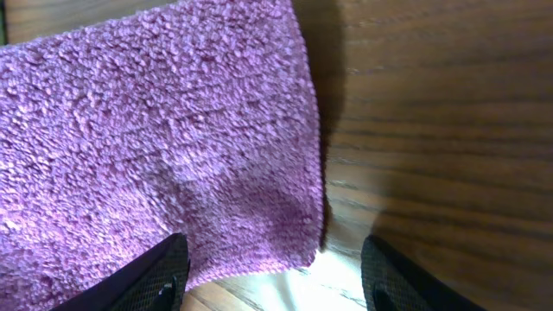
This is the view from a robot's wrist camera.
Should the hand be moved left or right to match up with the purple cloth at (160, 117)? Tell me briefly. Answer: Left, judging by the image.
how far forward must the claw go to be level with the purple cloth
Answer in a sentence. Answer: It's 2.8 cm.
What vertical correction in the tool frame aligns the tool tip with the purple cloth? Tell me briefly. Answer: Roughly 4.0 cm up.
